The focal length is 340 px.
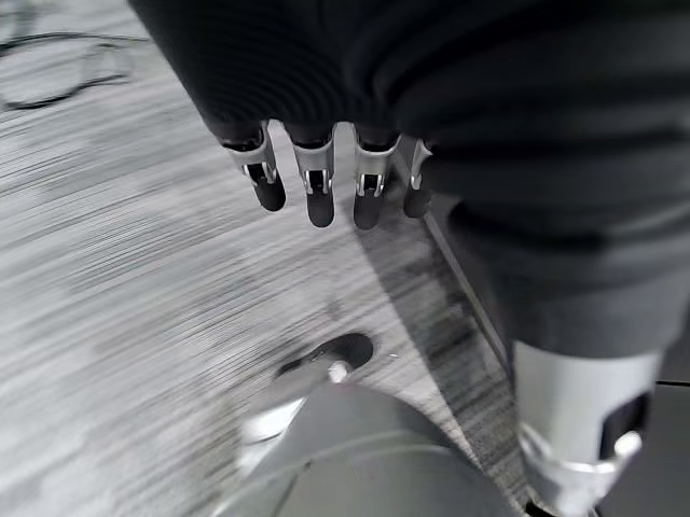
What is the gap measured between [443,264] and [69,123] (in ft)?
2.427

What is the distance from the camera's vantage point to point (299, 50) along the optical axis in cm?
6.5

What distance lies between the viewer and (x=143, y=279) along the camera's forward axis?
0.574 meters

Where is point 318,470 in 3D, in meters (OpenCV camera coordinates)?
(-0.015, 0.092, 0.163)

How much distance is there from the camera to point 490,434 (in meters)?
0.635

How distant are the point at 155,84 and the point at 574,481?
83.0 centimetres

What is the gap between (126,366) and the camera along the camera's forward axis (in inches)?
21.23

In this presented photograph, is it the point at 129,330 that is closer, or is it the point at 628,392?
the point at 628,392

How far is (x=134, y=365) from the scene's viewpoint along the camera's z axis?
1.777 feet

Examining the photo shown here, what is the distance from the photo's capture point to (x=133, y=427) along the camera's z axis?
52.2cm

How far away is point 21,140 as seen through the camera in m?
0.587

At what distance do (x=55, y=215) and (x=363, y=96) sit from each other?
705mm

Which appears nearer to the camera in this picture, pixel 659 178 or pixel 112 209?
pixel 659 178

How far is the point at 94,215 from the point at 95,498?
1.444 feet

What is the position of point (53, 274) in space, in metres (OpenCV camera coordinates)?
(-0.479, -0.007, 0.553)

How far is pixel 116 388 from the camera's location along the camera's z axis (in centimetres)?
53.0

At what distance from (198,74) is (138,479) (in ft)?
2.032

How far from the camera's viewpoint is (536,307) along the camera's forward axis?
0.233ft

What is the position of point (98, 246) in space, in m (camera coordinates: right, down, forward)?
(-0.421, -0.054, 0.574)

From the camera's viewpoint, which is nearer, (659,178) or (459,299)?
(659,178)

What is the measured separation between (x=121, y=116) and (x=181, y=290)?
34.9cm
